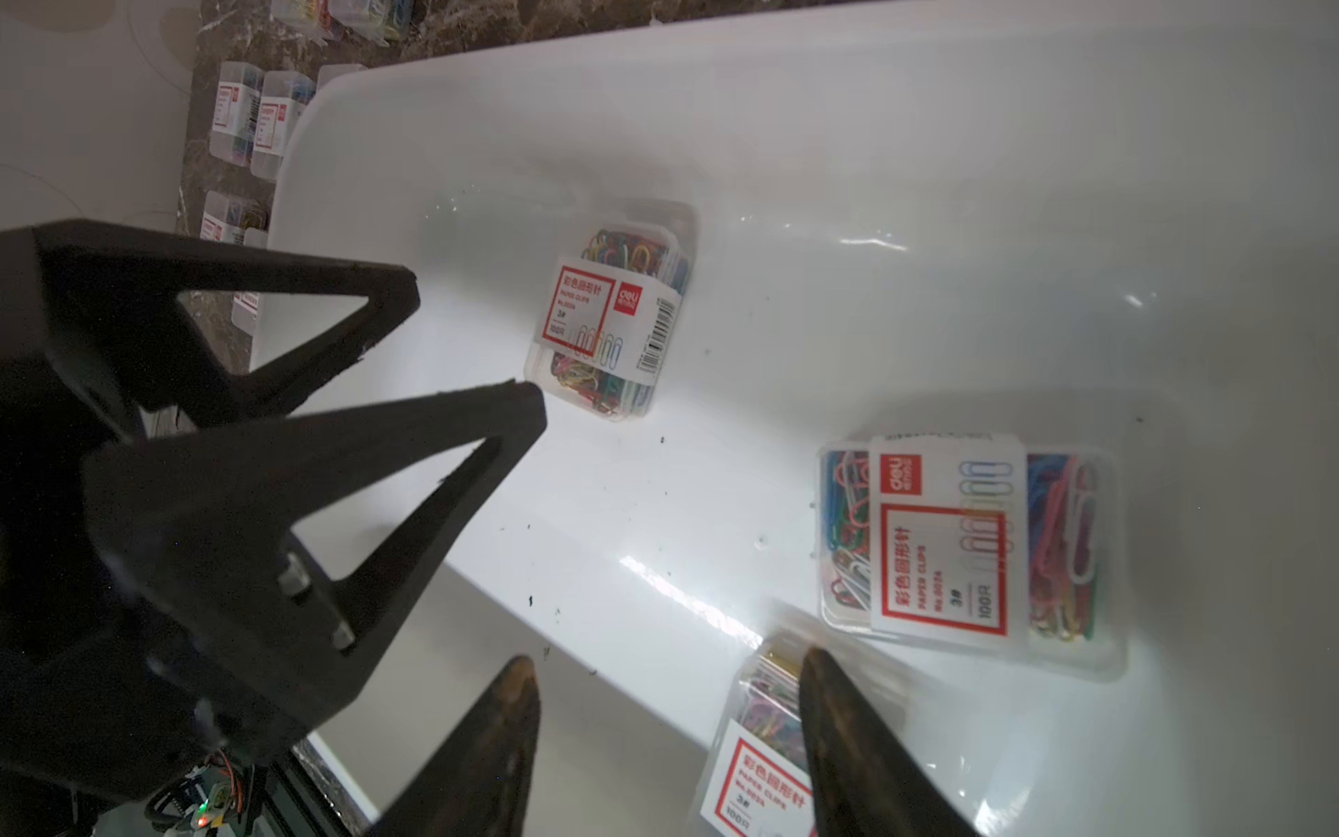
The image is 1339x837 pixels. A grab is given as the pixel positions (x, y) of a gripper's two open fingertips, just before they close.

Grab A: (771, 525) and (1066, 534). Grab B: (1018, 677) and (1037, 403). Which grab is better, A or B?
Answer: B

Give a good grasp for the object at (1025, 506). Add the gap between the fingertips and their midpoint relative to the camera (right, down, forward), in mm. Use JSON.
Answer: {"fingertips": [[959, 672], [960, 391]], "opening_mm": 76, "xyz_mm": [84, 31, 135]}

